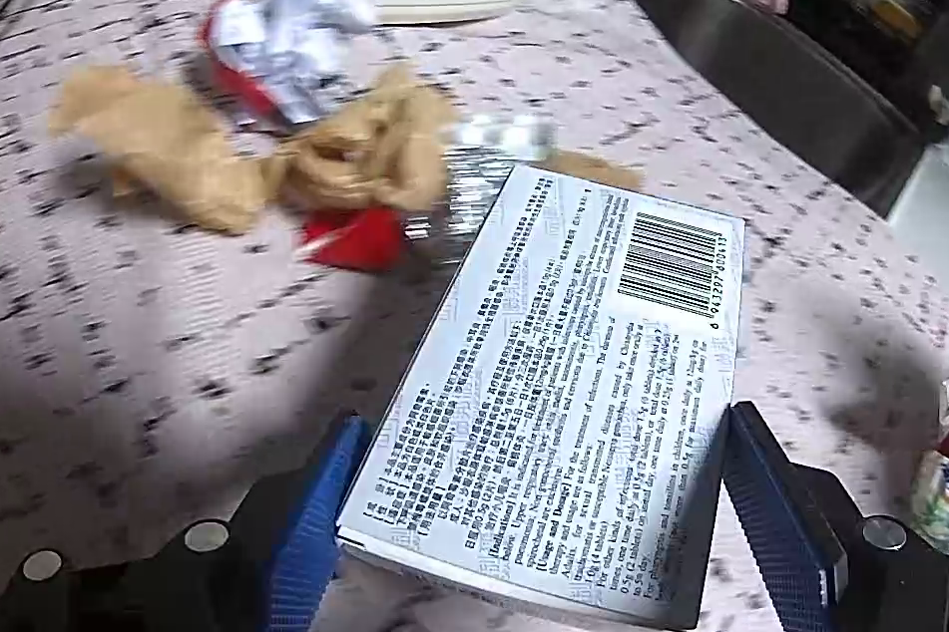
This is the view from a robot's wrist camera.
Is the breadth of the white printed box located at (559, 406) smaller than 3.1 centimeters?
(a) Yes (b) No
b
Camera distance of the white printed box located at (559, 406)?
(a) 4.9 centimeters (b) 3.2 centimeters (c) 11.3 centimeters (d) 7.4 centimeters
c
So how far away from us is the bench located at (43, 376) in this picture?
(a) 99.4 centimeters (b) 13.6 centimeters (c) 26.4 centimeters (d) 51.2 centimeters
b
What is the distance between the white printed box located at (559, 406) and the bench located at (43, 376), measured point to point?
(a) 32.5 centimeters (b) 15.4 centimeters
b
